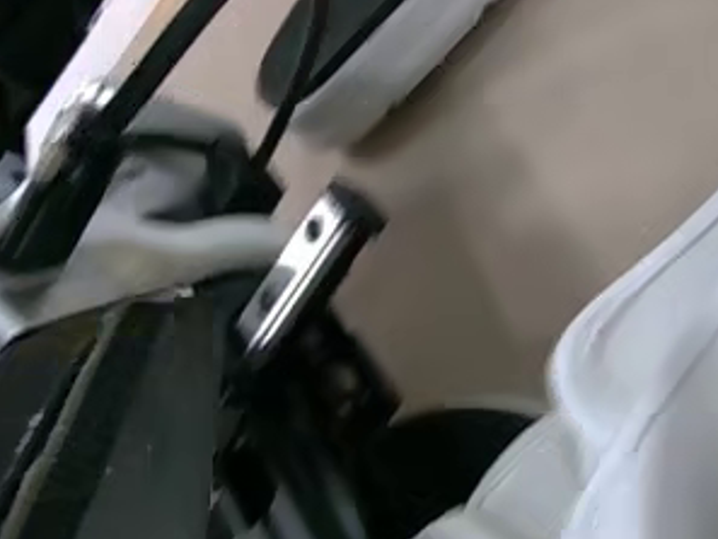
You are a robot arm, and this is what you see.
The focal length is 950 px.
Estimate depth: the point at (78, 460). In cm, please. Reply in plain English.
The point at (78, 460) sits about 6.6 cm away.
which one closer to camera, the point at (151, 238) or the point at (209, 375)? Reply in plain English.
Looks like the point at (209, 375).
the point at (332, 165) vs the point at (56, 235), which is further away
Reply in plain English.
It would be the point at (332, 165).
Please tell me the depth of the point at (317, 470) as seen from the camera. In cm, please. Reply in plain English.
It's roughly 19.3 cm from the lens.
